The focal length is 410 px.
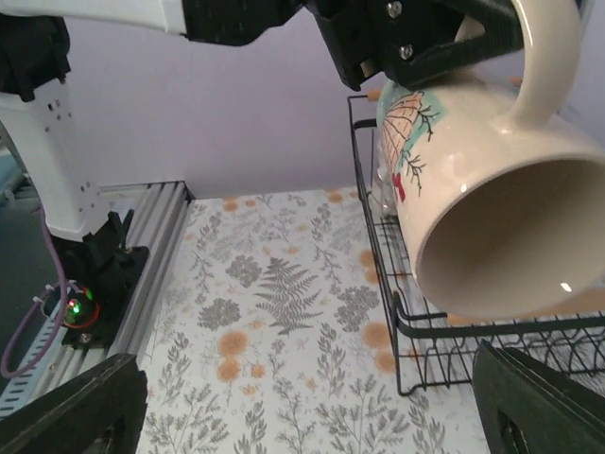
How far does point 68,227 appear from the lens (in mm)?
505

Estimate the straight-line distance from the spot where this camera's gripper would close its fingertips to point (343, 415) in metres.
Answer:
0.41

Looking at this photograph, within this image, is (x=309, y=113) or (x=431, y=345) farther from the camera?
(x=309, y=113)

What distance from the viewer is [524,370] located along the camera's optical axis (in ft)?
0.26

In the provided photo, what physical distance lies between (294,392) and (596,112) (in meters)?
0.63

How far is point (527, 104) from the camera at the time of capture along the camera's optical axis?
0.14 metres

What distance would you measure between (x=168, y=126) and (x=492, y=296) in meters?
0.73

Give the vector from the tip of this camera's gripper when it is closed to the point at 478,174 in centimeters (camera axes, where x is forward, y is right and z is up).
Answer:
(5.0, 6.0, 5.4)

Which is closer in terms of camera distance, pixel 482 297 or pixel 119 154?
pixel 482 297

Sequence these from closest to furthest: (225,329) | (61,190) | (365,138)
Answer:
(61,190)
(225,329)
(365,138)

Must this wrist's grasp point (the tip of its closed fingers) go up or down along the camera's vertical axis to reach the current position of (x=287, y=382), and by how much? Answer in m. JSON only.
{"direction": "down", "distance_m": 0.157}

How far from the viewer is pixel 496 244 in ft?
0.68

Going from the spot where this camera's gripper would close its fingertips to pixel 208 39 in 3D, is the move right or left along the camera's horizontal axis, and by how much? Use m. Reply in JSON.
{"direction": "left", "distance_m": 0.072}

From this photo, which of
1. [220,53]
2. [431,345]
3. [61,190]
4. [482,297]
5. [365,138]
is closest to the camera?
[482,297]

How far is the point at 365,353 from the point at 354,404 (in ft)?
0.23

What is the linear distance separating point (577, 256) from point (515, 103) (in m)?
0.08

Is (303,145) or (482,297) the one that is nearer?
(482,297)

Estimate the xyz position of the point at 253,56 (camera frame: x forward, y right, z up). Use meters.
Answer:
(0.702, -0.083, 0.294)

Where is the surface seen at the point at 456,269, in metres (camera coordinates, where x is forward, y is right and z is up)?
(0.196, 0.075, -0.020)

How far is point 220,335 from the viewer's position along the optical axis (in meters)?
0.56

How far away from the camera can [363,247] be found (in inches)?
26.30

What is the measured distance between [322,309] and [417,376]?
157 millimetres

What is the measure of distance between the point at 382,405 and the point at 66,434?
0.45 metres

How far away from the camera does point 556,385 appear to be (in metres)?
0.07

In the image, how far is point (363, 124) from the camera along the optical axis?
67.4 centimetres

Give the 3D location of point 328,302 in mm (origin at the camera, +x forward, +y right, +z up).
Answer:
(587, 38, -109)

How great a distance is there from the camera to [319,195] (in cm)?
79.3
